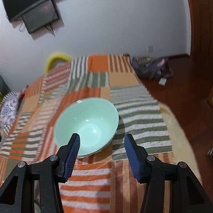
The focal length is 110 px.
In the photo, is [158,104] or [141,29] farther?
[141,29]

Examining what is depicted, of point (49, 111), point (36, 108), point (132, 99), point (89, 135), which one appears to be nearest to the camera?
point (89, 135)

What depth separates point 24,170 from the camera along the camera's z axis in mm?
51

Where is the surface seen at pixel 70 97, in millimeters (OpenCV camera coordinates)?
(-138, -34, 411)

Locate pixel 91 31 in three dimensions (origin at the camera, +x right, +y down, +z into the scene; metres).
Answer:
(-0.160, -0.876, 1.088)

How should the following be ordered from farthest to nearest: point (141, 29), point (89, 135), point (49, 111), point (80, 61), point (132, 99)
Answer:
point (141, 29) → point (80, 61) → point (49, 111) → point (132, 99) → point (89, 135)

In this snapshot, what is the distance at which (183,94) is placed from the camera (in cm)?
103.7

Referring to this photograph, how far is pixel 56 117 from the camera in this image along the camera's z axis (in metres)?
0.335

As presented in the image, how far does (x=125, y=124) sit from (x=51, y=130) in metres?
0.203

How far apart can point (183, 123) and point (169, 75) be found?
67.3cm

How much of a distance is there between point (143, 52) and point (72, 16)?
1049 millimetres

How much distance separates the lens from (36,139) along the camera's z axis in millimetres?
294

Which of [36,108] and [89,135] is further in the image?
[36,108]

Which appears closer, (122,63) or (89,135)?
(89,135)

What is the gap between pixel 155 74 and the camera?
1.209 metres

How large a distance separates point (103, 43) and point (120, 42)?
22.6 cm

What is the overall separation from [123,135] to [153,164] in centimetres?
16.6

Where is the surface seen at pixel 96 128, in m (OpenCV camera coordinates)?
(-0.024, 0.052, 0.262)

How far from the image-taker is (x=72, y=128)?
0.265 m

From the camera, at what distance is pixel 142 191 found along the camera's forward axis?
0.461 feet

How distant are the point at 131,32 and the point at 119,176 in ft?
4.912

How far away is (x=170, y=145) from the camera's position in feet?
0.647

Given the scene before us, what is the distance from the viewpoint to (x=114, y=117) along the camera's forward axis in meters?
0.221
